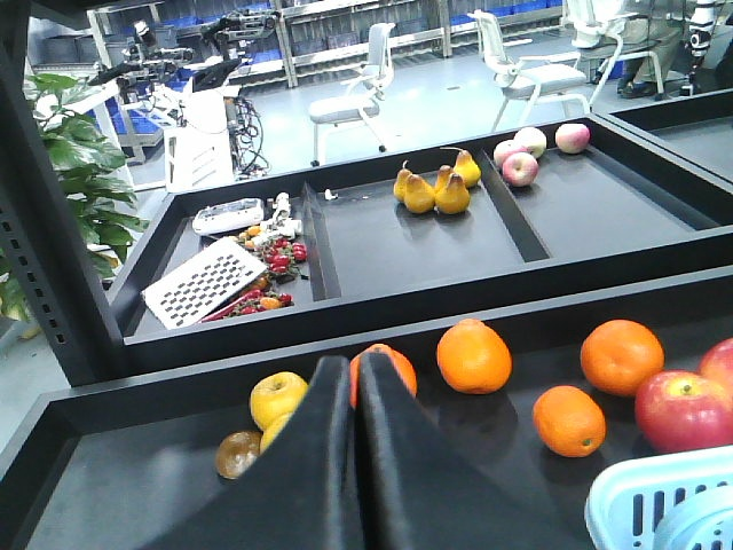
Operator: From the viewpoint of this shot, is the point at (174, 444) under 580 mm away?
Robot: no
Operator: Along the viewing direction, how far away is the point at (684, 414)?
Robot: It's roughly 573 mm from the lens.
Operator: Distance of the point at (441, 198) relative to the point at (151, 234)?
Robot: 647 mm or so.
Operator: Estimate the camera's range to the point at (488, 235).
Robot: Roughly 1147 mm from the viewpoint.
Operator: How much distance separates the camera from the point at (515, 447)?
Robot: That's 668 mm.
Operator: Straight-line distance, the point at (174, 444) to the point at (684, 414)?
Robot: Around 609 mm.
